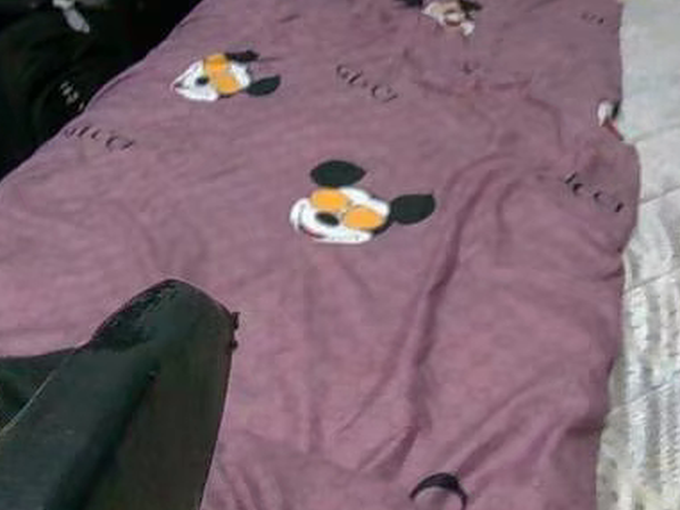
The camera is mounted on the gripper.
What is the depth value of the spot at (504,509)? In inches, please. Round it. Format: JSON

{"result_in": 17}

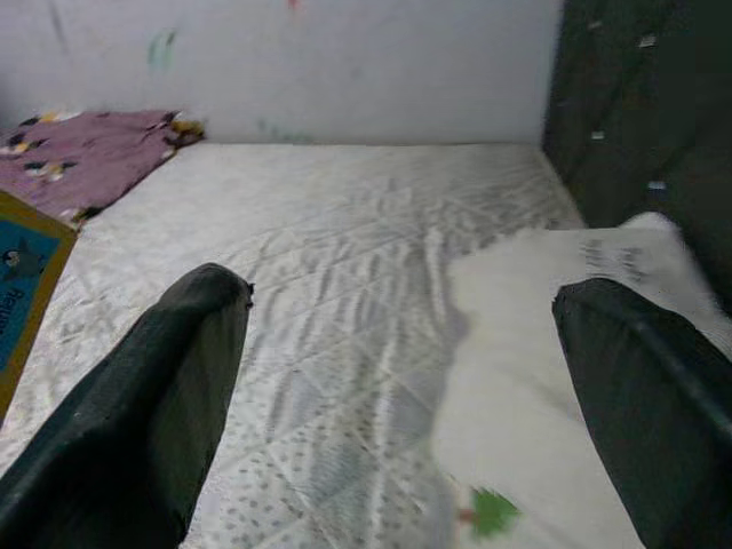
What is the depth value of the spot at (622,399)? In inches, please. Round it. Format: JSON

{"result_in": 3}

